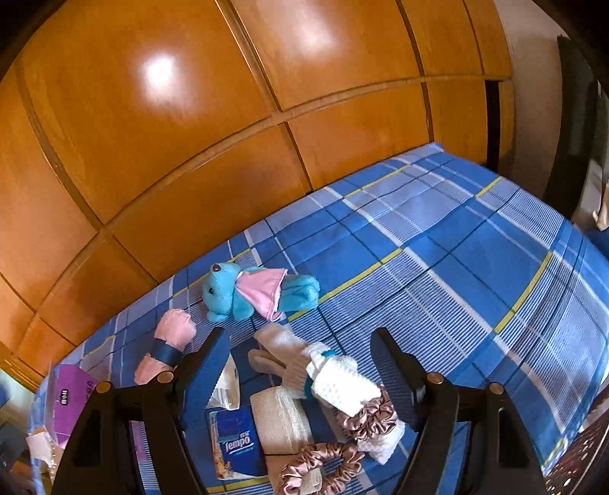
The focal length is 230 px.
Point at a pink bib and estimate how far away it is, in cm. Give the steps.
Position in the image: (261, 288)
Edge pixels: (235, 288), (280, 295)
Size in pixels = √((280 − 235)² + (295 − 288)²) = 46 px
Real size ≈ 5.1 cm
Distance = focal length × real size ÷ size in pixels = 230 × 5.1 ÷ 46 = 25.5 cm
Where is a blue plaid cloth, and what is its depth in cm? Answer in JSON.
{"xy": [423, 245], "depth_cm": 24.9}
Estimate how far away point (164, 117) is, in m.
0.255
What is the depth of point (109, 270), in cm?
35.0
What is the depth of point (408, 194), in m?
0.317
